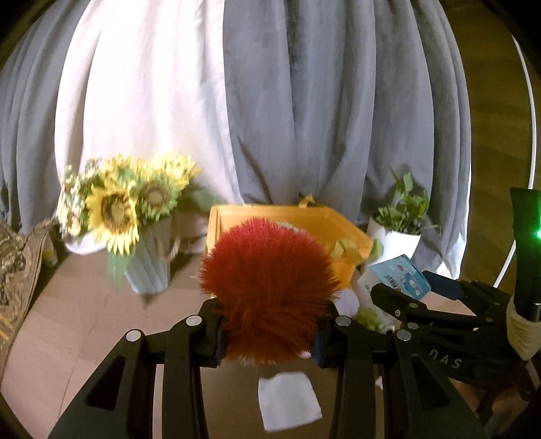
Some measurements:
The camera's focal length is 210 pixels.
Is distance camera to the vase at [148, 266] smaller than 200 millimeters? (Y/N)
N
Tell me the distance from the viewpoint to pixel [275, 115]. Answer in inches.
15.0 inches
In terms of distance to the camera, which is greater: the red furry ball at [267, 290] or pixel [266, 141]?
pixel [266, 141]
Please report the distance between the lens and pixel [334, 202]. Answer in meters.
0.491 meters
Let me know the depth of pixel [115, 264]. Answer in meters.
0.233 meters
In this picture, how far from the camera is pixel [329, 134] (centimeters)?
45.3 centimeters
